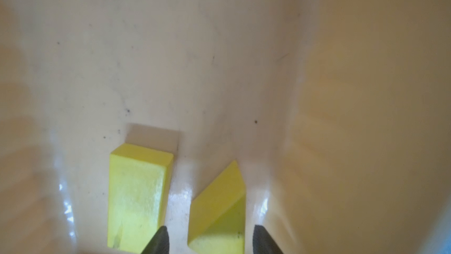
**If the yellow wedge at (220, 211) were turned to face the yellow bar at (134, 197), would it be facing to the left or right in the photo?**
left

**If image x increased to the left instead, would the x of the yellow wedge at (220, 211) minus the x of the yellow bar at (134, 197) be positive or negative?**
negative

